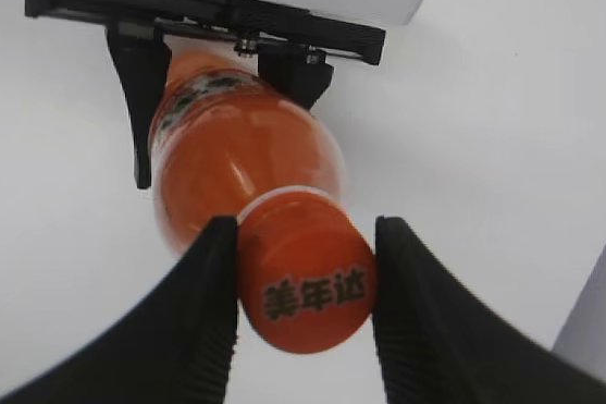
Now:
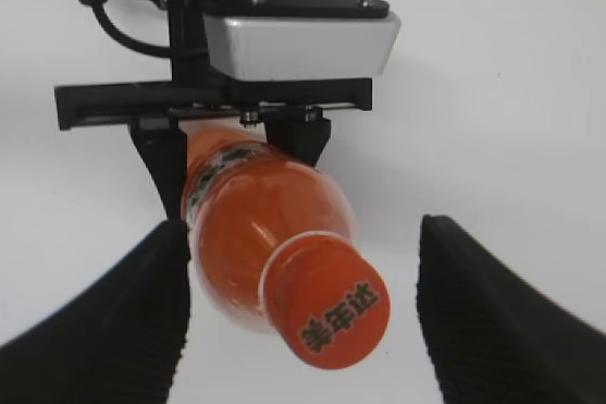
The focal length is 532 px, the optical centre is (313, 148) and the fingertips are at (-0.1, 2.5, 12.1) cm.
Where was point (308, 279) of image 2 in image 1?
[286, 241]
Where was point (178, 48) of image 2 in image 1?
out of view
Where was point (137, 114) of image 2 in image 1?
[118, 17]
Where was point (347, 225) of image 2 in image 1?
[339, 185]
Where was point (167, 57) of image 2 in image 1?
out of view
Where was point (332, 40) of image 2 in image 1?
out of view
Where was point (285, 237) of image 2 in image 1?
[267, 188]
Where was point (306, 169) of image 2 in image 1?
[301, 112]
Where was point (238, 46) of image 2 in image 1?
out of view
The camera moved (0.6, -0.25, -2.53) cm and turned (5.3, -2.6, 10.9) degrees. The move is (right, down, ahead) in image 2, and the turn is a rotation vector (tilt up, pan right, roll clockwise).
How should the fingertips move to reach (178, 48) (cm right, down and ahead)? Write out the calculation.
Same point in image 1: out of view, so can't triangulate
Estimated depth ≈ 23.8 cm
Right of the camera = (x - centre x) * depth / focal length = (178 - 313) * 23.8 / 532 = -6.0 cm
Down from the camera = (y - centre y) * depth / focal length = (48 - 148) * 23.8 / 532 = -4.5 cm
Offset = (right, down, depth) - fingertips = (-6.0, -4.5, 23.8) - (-0.1, 2.5, 12.1) = (-5.9, -7.0, 11.7) cm
Between the fingers? no
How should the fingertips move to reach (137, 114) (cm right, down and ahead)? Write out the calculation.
Same point in image 1: (118, 17)
Lens distortion: small
Without the rotation = (118, 17) rotated by (-5.3, 2.6, -10.9) degrees = (132, 105)
Parallax in y = 105 - 114 = -9 px, too small to triangulate
Estimated depth ≈ 25.2 cm
Right of the camera = (x - centre x) * depth / focal length = (137 - 313) * 25.2 / 532 = -8.3 cm
Down from the camera = (y - centre y) * depth / focal length = (114 - 148) * 25.2 / 532 = -1.6 cm
Offset = (right, down, depth) - fingertips = (-8.3, -1.6, 25.2) - (-0.1, 2.5, 12.1) = (-8.2, -4.1, 13.1) cm
Between the fingers? no
